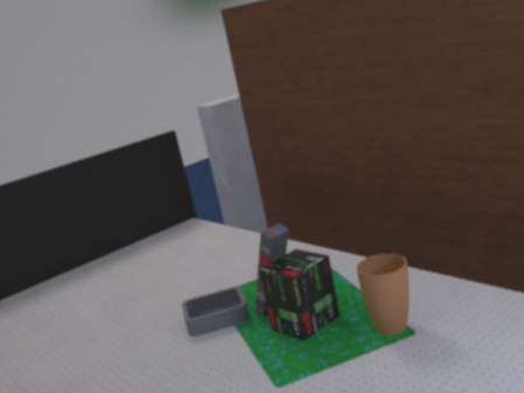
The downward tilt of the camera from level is 16 degrees.
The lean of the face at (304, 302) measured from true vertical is 0 degrees.
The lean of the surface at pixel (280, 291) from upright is 0 degrees.
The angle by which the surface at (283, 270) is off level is 2 degrees.
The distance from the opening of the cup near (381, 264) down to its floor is 102 millimetres.
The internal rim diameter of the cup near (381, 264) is 72 millimetres.
